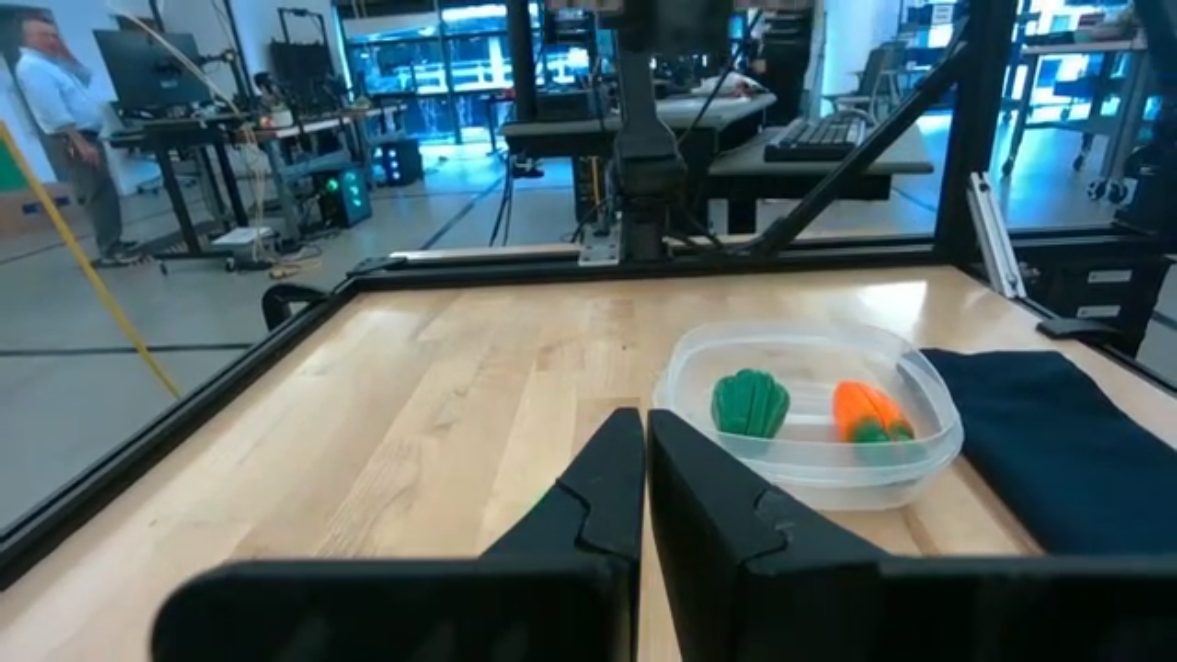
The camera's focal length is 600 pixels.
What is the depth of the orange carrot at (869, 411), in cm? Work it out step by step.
True size ≈ 4.0 cm
Opposite edges: (834, 411), (903, 411)
Apparent size = 903 − 834 = 69 px
Depth = focal length × true size ÷ apparent size = 600 × 4.0 ÷ 69 = 34.8 cm
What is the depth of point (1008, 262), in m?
0.605
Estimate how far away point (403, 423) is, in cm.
45.4
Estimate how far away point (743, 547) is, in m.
0.061
